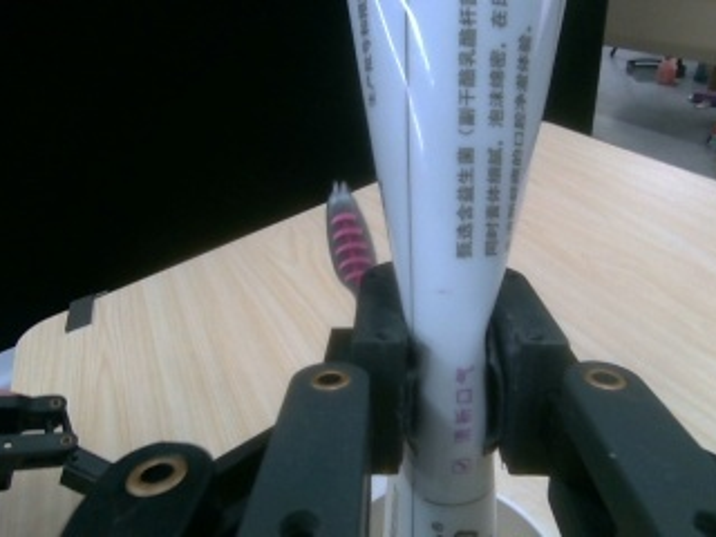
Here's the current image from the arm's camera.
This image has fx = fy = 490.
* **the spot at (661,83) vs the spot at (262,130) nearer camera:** spot at (262,130)
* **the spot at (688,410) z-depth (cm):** 25.4
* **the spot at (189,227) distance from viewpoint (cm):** 63.4
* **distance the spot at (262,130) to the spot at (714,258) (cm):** 50.4
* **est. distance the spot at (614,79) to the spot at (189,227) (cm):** 241.1
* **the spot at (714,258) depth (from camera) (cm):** 33.8
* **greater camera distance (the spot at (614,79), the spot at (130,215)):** spot at (614,79)
